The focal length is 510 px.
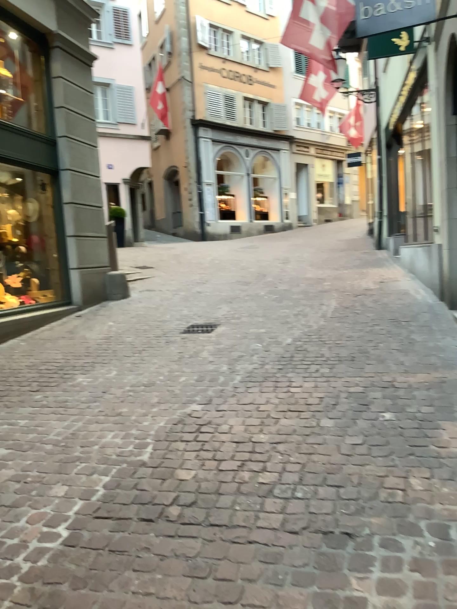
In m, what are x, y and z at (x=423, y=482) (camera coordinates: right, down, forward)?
(0.84, 0.80, 2.20)

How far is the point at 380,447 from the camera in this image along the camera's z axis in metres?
2.56

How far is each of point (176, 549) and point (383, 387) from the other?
1896 millimetres

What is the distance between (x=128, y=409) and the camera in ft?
11.3

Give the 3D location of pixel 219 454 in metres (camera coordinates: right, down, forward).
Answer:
(-0.04, 0.82, 2.66)

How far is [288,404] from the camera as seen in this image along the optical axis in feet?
10.7

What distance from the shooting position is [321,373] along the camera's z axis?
3.78m

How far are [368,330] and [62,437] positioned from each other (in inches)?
116

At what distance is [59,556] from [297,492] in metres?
1.00

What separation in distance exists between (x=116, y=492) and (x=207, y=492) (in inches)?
17.1

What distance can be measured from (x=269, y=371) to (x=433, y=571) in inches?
91.8

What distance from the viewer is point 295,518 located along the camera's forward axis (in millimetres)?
2053

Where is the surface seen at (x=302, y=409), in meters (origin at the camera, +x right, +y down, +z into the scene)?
(0.46, 0.69, 3.15)

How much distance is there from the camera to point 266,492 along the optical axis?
7.43ft

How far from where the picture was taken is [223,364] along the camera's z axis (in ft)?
13.9

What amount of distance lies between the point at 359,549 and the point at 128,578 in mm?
829

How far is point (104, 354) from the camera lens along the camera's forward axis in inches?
193

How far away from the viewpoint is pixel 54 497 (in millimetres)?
2412
